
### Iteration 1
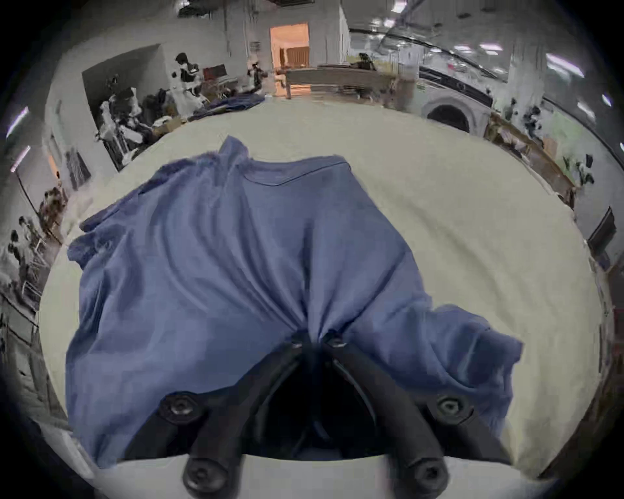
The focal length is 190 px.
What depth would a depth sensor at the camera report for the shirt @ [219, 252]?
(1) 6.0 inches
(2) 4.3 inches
1
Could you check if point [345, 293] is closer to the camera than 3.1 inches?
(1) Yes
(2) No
2

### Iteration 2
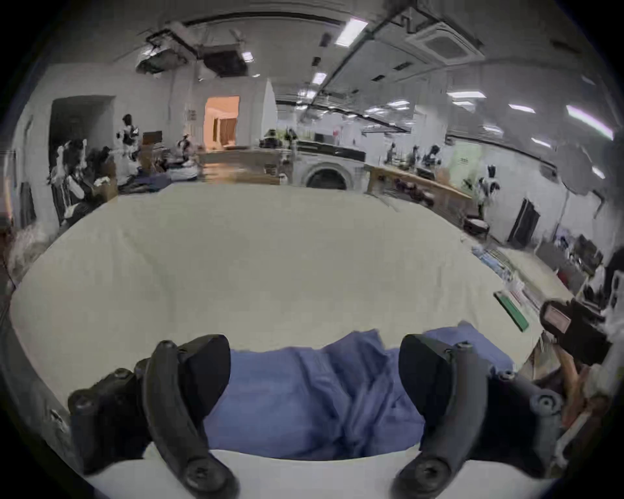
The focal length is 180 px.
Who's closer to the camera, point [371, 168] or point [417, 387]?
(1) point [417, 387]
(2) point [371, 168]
1
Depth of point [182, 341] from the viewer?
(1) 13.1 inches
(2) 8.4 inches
2
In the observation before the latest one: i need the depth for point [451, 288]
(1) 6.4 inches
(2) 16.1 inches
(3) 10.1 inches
1
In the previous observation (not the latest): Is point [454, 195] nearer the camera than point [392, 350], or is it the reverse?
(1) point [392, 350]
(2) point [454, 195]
1
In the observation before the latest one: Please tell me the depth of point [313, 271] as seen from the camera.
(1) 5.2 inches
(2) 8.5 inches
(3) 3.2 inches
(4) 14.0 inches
1
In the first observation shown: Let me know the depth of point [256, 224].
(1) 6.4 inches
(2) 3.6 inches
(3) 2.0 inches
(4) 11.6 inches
1
